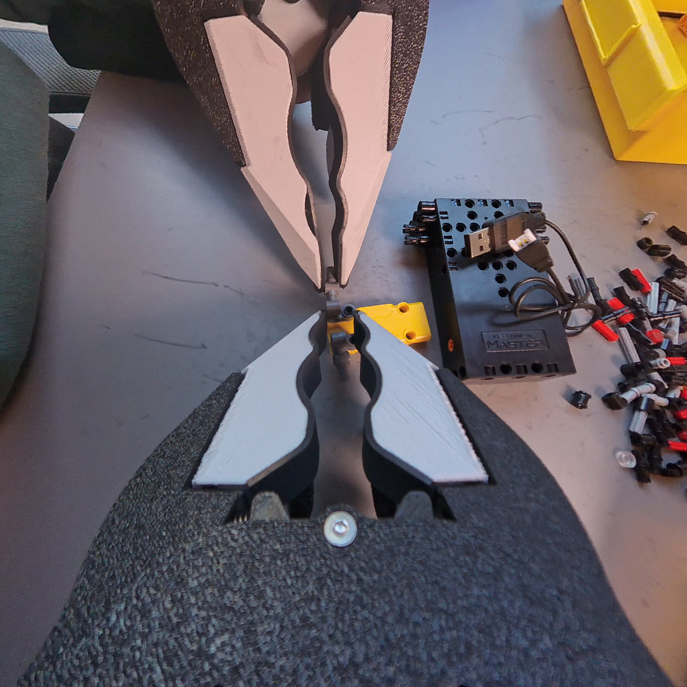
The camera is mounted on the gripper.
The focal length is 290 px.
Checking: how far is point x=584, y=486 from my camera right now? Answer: 15.1 cm
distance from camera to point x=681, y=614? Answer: 13.8 cm
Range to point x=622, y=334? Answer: 17.3 cm
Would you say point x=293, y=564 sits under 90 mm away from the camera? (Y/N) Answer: Y
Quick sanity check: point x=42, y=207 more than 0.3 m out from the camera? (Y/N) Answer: N
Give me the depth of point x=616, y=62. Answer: 19.7 cm
